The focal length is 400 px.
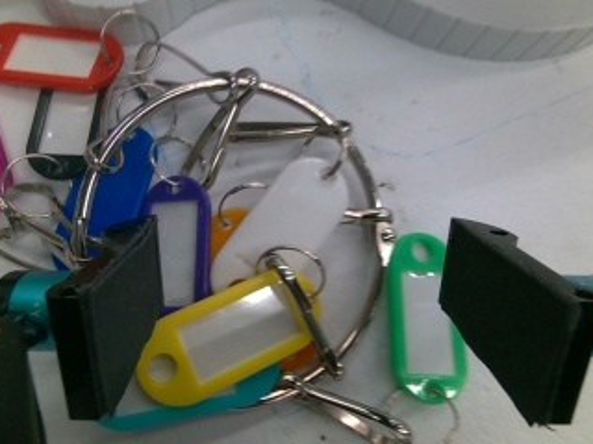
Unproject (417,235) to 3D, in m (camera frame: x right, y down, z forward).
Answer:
(0.036, 0.004, 0.125)

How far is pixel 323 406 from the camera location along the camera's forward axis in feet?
0.36

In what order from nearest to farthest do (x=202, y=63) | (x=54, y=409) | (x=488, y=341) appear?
(x=488, y=341)
(x=54, y=409)
(x=202, y=63)

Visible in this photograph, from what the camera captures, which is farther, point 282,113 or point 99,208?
point 282,113

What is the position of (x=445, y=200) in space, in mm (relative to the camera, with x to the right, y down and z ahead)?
(48, -7, 134)

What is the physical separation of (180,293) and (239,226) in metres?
0.02

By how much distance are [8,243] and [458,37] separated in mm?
158

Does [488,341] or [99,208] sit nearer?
[488,341]

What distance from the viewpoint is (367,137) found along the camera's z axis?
0.14 meters

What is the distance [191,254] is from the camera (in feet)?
0.35

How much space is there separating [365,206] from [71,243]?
0.274 ft

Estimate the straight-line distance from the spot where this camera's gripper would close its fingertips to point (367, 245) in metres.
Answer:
0.02

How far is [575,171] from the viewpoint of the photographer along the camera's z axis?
14.6 cm

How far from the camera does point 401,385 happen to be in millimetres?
113

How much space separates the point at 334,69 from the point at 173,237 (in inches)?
3.15

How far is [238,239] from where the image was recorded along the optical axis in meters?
0.10

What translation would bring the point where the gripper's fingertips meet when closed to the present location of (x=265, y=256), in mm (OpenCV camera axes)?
(-8, 1, -13)

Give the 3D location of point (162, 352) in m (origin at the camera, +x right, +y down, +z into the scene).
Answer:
(-0.030, 0.029, 0.088)

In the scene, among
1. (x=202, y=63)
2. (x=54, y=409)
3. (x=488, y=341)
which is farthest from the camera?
(x=202, y=63)

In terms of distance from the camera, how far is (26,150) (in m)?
0.11

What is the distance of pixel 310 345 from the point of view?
10.9 centimetres

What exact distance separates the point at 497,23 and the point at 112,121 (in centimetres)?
13.1

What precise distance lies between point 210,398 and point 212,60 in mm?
104

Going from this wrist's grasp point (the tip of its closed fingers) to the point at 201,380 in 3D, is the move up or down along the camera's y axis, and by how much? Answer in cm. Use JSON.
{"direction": "down", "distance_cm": 2.8}

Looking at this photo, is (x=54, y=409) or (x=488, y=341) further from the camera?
(x=54, y=409)

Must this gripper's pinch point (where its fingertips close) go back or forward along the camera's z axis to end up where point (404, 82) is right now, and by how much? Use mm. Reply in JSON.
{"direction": "forward", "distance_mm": 29}

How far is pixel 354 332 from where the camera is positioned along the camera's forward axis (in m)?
0.11
